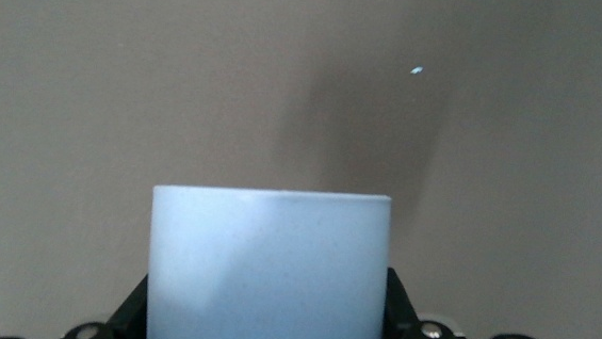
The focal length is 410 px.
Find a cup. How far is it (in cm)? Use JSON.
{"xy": [269, 277], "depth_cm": 9.9}
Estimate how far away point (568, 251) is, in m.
0.307
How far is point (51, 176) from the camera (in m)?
0.282
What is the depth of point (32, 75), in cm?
27.8
